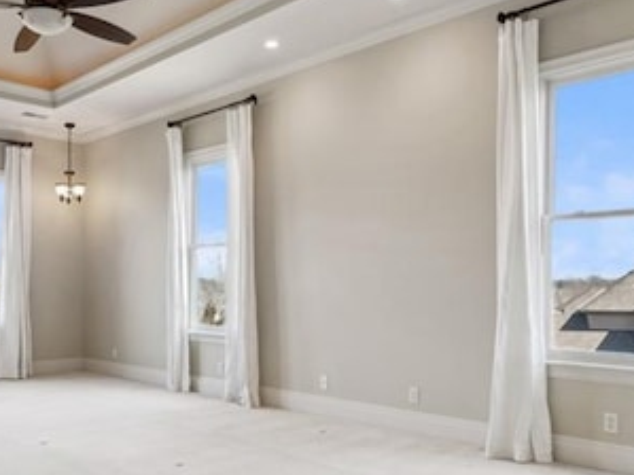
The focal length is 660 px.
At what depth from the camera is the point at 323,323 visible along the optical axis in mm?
6134

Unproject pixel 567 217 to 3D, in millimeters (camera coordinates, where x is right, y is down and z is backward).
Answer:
(1645, -107, -5040)

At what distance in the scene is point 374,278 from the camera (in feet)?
19.1

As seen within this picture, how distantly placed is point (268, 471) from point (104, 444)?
134 cm

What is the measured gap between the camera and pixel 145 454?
439 cm

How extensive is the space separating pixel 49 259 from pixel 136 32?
3428 mm

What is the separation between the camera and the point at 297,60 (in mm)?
6473

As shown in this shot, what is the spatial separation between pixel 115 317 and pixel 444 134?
4.81 meters

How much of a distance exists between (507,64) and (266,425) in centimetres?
326

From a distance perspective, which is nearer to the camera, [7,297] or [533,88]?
[533,88]

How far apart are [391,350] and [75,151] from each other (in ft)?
17.8

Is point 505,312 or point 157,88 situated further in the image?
point 157,88

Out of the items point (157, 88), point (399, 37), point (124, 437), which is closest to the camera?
point (124, 437)

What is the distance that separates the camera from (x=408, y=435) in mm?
5334

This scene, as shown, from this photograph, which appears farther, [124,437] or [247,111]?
[247,111]

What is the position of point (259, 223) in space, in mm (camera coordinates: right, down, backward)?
(-599, -128, -6687)

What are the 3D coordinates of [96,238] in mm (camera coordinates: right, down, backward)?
(-2979, 2, -8589)

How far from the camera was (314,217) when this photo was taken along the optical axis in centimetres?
628

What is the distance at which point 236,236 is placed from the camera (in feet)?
21.9

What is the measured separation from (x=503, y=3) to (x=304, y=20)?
144 centimetres

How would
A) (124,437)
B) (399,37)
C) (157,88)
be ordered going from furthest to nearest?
(157,88), (399,37), (124,437)

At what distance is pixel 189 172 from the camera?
7.55 metres

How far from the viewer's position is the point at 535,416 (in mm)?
4782
